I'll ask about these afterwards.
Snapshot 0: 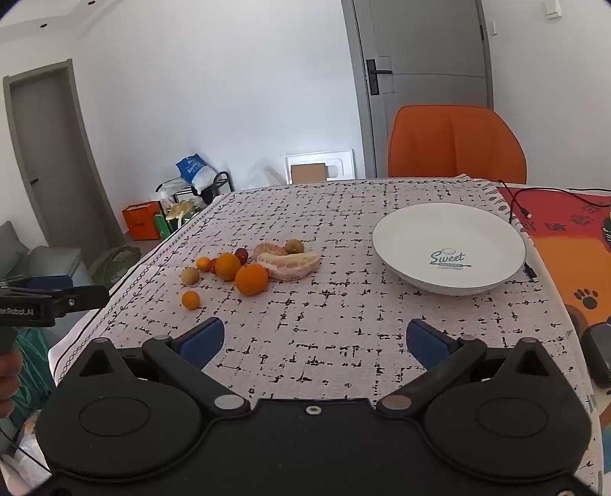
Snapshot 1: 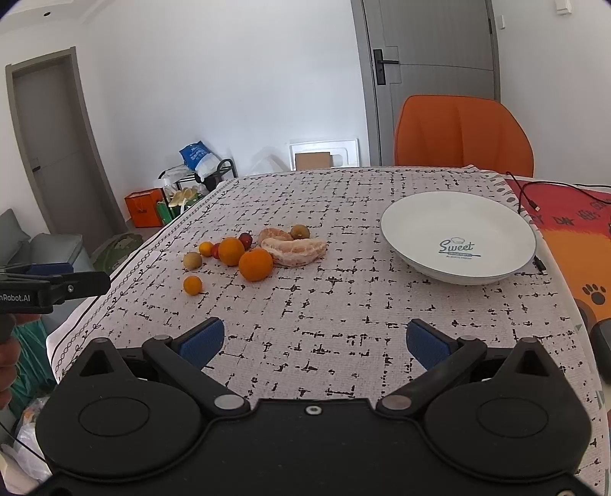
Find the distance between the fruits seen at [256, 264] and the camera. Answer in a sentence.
In camera coordinates, the fruits seen at [256, 264] have a depth of 33.8 cm.
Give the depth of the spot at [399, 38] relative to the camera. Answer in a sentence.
The camera's distance to the spot at [399, 38] comes out to 128.2 cm.
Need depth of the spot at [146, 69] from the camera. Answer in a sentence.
The spot at [146, 69] lies at roughly 166.5 cm from the camera.
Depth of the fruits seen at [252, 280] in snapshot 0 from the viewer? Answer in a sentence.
The camera is separated from the fruits seen at [252, 280] in snapshot 0 by 34.8 cm.
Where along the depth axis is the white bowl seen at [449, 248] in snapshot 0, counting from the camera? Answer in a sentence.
From the lens, the white bowl seen at [449, 248] in snapshot 0 is about 36.6 cm away.
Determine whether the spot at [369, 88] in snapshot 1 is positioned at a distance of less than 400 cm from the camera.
Yes
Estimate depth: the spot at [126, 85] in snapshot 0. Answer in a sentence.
In camera coordinates, the spot at [126, 85] in snapshot 0 has a depth of 173.6 cm.
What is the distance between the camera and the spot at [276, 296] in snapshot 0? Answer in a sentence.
Judging by eye, the spot at [276, 296] in snapshot 0 is 35.0 cm from the camera.
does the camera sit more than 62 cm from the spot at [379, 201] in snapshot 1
No
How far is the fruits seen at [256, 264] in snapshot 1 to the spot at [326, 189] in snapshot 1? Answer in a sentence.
The estimated distance from the spot at [326, 189] in snapshot 1 to the fruits seen at [256, 264] in snapshot 1 is 26.8 cm.
